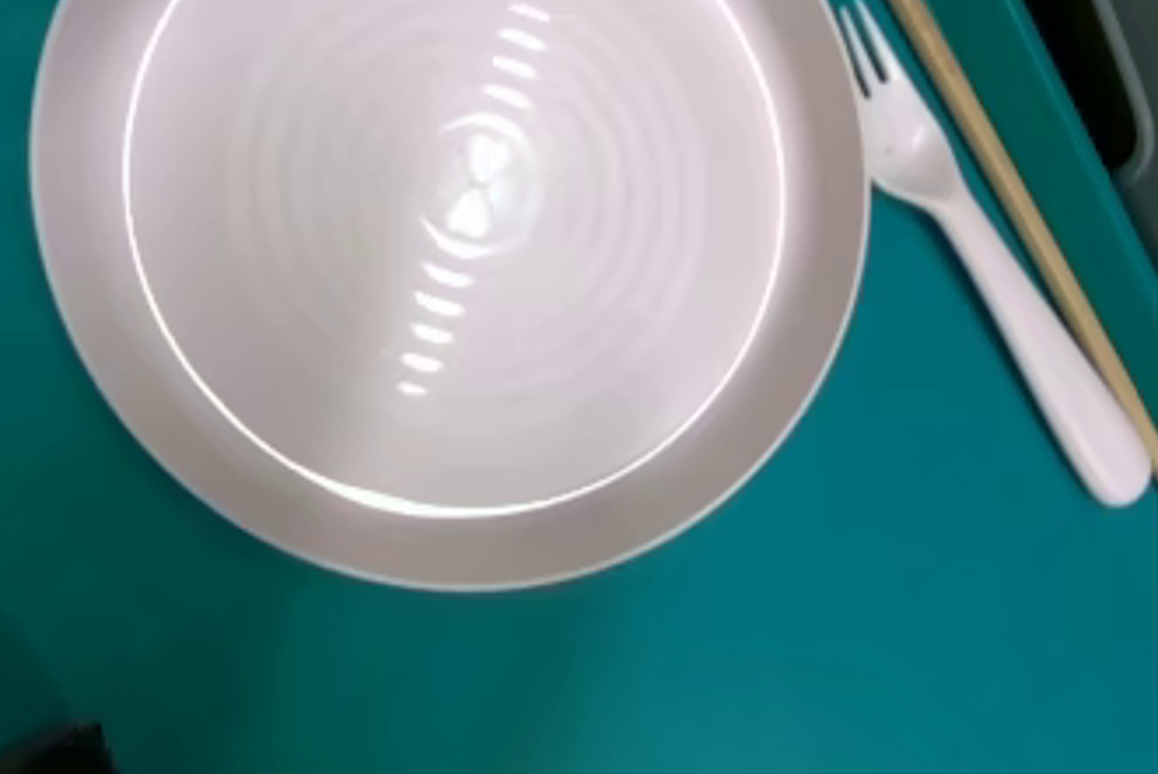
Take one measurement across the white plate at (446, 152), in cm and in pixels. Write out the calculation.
Physical size ≈ 18.4 cm
Edges: (33, 171), (862, 171)
Size in the image = 862 - 33 = 829 px
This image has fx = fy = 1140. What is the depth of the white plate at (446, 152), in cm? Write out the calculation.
Depth = focal length × physical size / size in the image = 1140 × 18.4 / 829 = 25.3 cm
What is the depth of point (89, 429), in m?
0.253
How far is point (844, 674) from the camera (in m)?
0.305
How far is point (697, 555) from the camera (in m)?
0.293
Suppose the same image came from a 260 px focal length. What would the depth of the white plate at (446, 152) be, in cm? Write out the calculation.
Depth = focal length × physical size / size in the image = 260 × 18.4 / 829 = 5.8 cm
